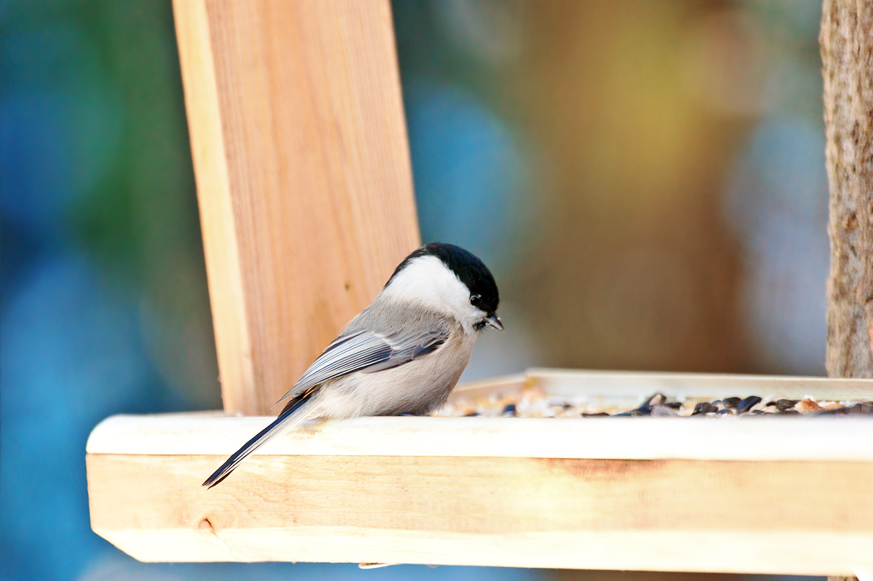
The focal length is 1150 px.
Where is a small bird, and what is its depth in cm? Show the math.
Position in the image: (394, 347)
Opposite edges: (209, 486), (489, 271)
Span in pixels = √((489 - 209)² + (486 - 271)²) = 353 px
True span ≈ 11.1 cm
Depth = focal length × true span / span in pixels = 1150 × 11.1 / 353 = 36.2 cm
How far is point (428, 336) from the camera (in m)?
0.361
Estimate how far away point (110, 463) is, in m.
0.333
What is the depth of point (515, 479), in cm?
28.9
